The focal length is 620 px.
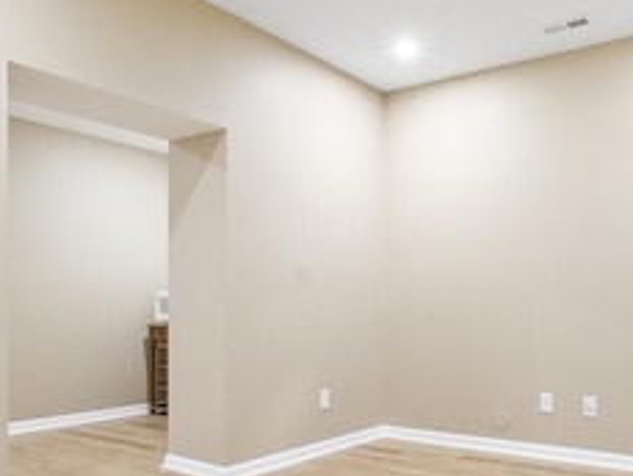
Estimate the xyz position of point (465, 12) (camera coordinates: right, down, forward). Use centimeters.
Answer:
(86, -119, 347)

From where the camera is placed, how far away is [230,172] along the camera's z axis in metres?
3.63

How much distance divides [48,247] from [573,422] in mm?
4412

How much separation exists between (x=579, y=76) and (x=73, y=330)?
14.7 ft

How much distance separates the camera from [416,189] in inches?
178

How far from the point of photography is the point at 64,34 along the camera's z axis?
300 cm

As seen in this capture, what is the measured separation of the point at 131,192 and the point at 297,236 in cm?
274

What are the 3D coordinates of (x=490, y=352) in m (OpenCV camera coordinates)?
(1.21, 0.80, 3.98)

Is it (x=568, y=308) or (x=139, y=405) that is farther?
(x=139, y=405)

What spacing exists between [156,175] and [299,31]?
116 inches

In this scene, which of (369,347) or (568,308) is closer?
(568,308)

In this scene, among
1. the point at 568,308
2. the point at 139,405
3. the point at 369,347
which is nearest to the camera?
the point at 568,308

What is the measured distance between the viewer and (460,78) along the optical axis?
173 inches

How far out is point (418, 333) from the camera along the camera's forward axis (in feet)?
14.4

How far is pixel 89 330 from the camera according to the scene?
5.72 m

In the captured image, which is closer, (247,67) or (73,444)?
(247,67)

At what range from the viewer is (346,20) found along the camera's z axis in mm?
3671

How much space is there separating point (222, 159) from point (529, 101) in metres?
1.99

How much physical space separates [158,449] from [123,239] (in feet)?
7.65

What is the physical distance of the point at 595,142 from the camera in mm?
3683

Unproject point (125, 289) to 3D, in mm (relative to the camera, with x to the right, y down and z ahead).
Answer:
(-1663, 538, 6033)

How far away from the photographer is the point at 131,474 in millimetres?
3683

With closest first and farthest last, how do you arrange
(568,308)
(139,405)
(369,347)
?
(568,308), (369,347), (139,405)
